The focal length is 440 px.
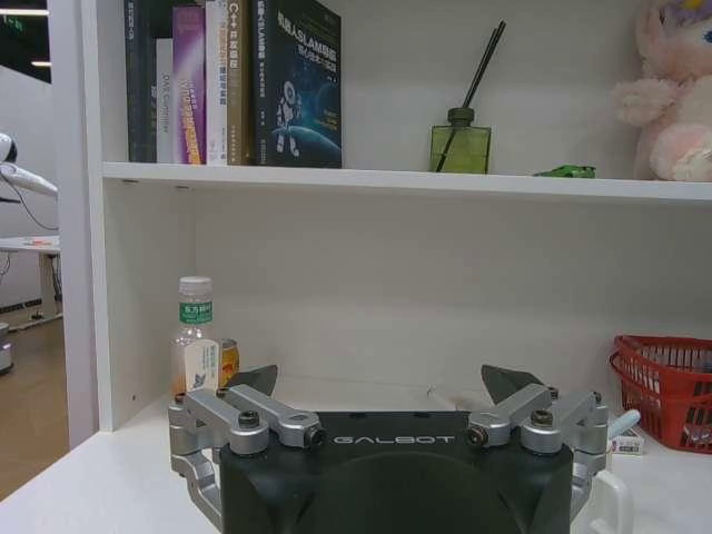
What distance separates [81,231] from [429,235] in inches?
24.79

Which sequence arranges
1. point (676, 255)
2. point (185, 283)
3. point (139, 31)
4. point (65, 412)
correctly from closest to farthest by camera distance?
point (185, 283) → point (139, 31) → point (676, 255) → point (65, 412)

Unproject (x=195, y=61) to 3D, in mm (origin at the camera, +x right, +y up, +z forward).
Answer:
(-209, 274, 561)

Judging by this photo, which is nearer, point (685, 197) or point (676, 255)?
point (685, 197)

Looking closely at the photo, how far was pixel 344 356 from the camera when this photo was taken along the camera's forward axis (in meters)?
0.776

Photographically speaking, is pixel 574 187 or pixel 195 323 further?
pixel 195 323

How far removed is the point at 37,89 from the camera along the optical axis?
13.858 ft

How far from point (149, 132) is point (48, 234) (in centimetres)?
454.7

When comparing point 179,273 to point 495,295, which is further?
point 495,295

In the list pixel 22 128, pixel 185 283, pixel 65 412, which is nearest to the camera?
pixel 185 283

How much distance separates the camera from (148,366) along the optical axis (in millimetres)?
650

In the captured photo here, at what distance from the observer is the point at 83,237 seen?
0.799m

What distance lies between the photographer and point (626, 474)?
0.488 m

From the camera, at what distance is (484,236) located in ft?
2.375

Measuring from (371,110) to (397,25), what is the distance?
0.450 ft

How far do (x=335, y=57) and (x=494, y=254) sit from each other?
405mm

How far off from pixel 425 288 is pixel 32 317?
4.301 m

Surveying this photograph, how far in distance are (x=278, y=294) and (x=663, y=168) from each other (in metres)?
0.591

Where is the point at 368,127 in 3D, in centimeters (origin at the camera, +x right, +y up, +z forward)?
(1.9, 24.0, 71.7)

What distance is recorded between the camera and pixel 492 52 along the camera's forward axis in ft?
2.188

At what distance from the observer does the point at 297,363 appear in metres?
0.786

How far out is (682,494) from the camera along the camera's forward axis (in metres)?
0.491

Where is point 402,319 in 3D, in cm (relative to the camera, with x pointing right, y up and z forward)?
(7.7, -7.9, 75.7)
